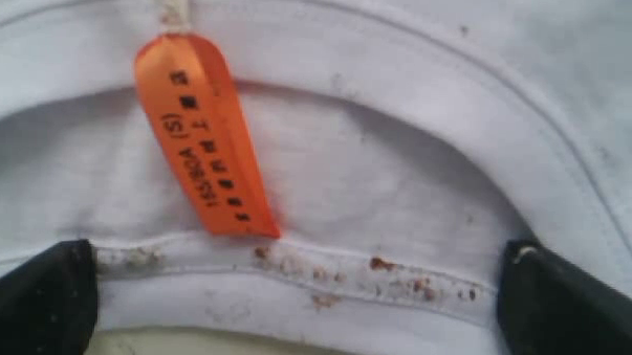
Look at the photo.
Suppose the image is rotated 180 degrees. Which of the orange tag seen at [208, 136] or the ribbed collar seen at [401, 53] would end up nearer the bottom edge? -> The ribbed collar
To make the ribbed collar seen at [401, 53] bump the orange tag seen at [208, 136] by a sideways shove, should the shove go rightward or leftward, as the camera sees it? -> Leftward
The arm nudges the ribbed collar seen at [401, 53] directly toward the orange tag seen at [208, 136]. In which image direction does the ribbed collar seen at [401, 53] move, right or left? -> Left
